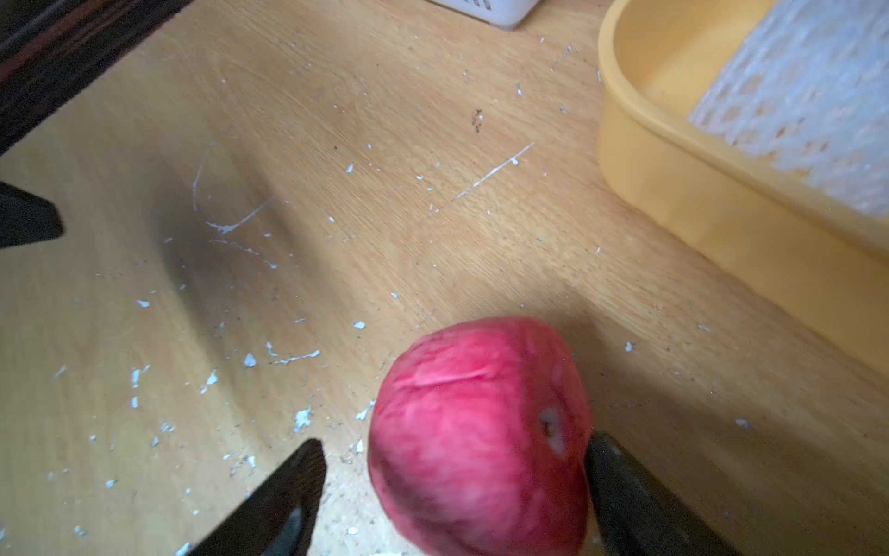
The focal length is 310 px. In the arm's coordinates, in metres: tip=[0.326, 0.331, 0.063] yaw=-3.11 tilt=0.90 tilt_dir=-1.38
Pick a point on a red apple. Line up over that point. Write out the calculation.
Red apple: at (480, 433)
Where the gripper would land: (452, 452)
Offset right in the picture: about 0.011 m
Offset up in the picture: about 0.006 m
Picture right, in the arm's axes = (cos(yaw), sin(yaw)) = (cos(-3.11), sin(-3.11)) = (-1.000, -0.032)
Picture up, in the arm's axes = (-sin(yaw), cos(yaw)) = (0.032, -1.000)
Move = offset right * picture right + offset up * picture up = 0.011 * (-1.000, -0.032) + 0.006 * (0.032, -1.000) = (-0.011, -0.006) m
Target = tip + move = (0.326, 0.331) + (-0.011, -0.006) = (0.315, 0.325) m
Length of the move = sqrt((-0.011)^2 + (-0.006)^2) = 0.013 m
Lined up before the move (within 0.02 m)? 0.013 < 0.02, so yes
